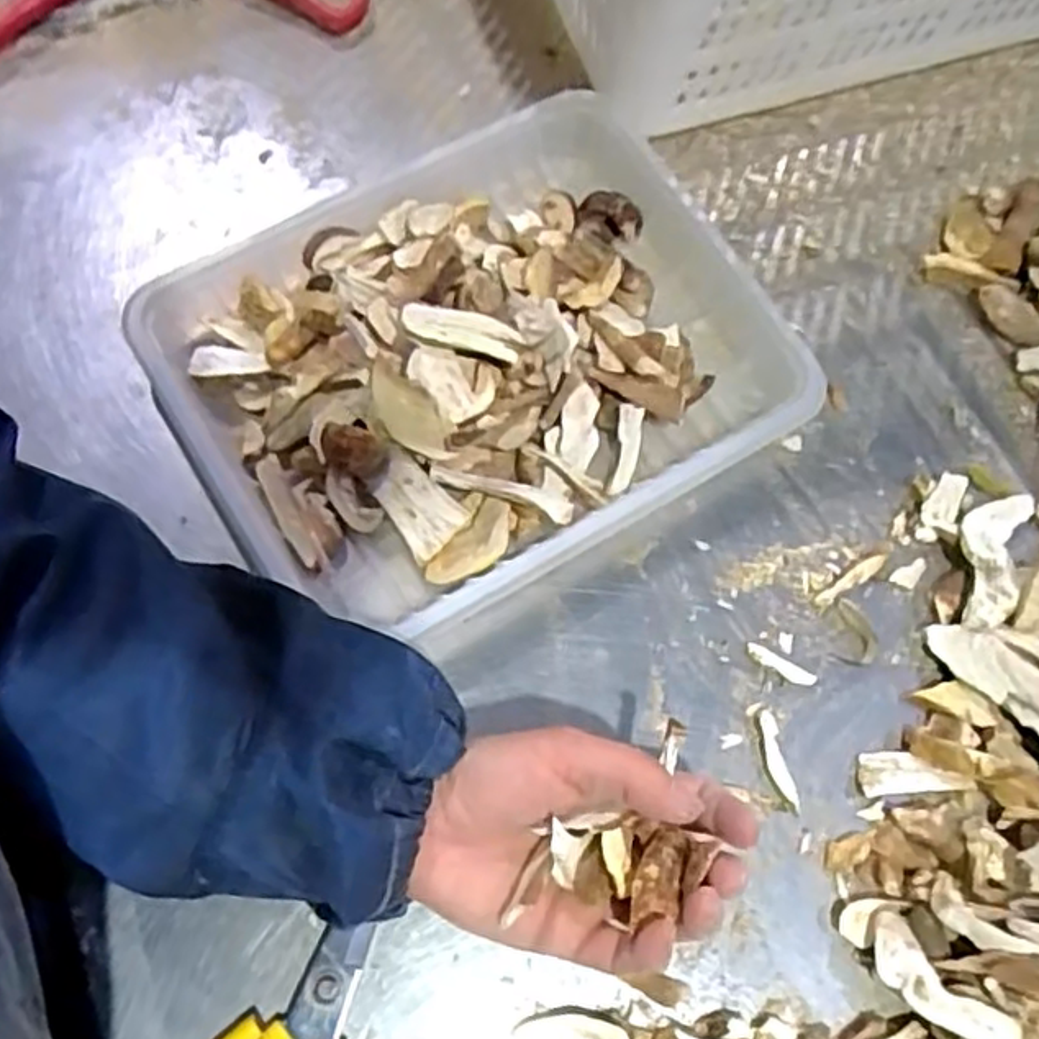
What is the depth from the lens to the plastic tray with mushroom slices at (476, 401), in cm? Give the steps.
Opposite edges: (216, 512), (715, 231)
True span parallel to the image plane ≈ 26.2 cm
Span in pixels = √((715 - 216)² + (512 - 231)²) = 573 px
Focal length ≈ 930 px
Distance from the camera = focal length · true span / span in pixels = 930 · 26.2 / 573 = 42.5 cm
